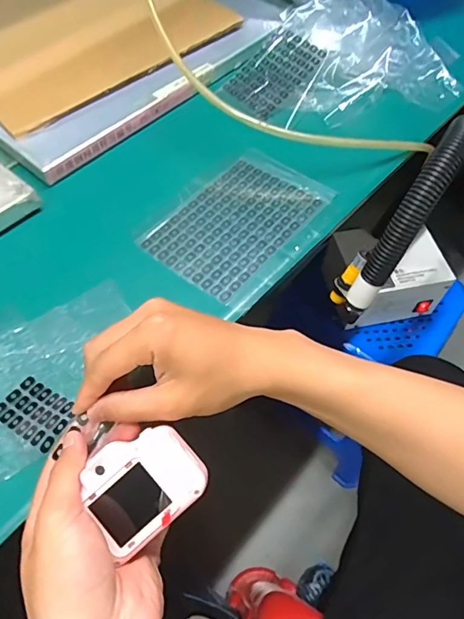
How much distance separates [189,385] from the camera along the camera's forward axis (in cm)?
29.1

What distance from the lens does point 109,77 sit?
65.7cm

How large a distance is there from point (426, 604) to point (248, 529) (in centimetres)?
59.6

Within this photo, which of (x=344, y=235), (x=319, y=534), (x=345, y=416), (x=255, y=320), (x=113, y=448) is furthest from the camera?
(x=319, y=534)

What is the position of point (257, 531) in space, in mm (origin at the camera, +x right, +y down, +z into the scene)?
(56, 493, 1023)

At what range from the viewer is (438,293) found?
0.731m

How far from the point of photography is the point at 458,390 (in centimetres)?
32.6

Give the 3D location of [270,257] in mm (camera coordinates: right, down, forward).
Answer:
(36, -48, 428)

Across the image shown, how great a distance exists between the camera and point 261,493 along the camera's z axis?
1.045 m

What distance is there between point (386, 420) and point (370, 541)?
287 mm

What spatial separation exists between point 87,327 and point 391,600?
427 mm

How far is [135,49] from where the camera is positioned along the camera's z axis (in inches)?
25.27

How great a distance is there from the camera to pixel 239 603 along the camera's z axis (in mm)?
791

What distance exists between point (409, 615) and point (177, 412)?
1.261ft

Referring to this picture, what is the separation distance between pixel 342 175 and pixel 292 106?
120 mm

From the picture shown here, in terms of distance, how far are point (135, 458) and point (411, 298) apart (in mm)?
584

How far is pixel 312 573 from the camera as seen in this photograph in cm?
79.3

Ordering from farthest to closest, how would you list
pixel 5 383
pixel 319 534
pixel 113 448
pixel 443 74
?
pixel 319 534
pixel 443 74
pixel 5 383
pixel 113 448

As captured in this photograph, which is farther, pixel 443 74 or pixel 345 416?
pixel 443 74

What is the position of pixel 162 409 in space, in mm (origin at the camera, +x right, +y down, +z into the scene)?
(-44, 63, 289)

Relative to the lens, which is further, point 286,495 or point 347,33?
point 286,495

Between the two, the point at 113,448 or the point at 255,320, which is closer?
the point at 113,448

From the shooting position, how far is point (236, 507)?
1.032m
